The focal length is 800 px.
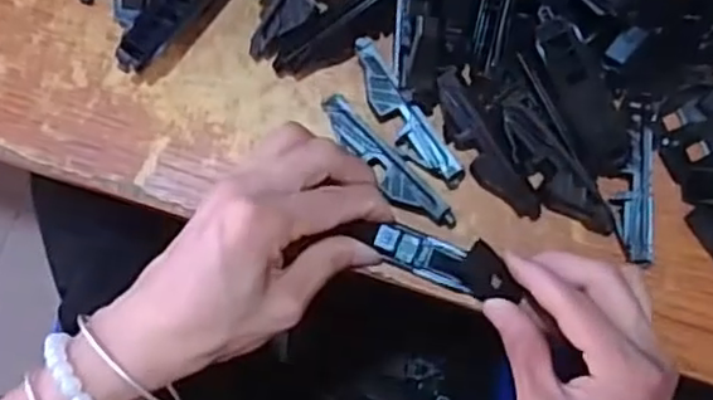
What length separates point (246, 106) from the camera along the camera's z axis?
39.1 cm

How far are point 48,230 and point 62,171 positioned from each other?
0.226 metres

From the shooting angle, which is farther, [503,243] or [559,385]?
[503,243]

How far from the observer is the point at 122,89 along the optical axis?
389mm

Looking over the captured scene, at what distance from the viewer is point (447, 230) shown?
384 mm

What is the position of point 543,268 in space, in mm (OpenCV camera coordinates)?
(83, 30, 355)

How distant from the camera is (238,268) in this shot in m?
0.322

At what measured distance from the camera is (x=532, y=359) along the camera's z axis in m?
0.345

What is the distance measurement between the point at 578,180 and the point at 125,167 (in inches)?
8.42

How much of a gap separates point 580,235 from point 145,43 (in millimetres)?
226

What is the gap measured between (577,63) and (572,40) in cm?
1.1

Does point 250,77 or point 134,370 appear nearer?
point 134,370

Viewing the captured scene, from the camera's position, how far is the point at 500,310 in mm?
360

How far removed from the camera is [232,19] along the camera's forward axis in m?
0.398

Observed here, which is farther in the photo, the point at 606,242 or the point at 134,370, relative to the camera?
the point at 606,242

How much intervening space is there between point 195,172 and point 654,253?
8.82 inches

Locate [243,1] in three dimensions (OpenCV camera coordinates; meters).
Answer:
(-0.056, -0.100, 0.400)

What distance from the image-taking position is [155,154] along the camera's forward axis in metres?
0.385

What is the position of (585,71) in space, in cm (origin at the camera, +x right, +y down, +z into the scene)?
(10.5, -5.9, 36.3)

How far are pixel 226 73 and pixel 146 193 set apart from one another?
0.069 metres

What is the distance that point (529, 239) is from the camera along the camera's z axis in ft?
1.272
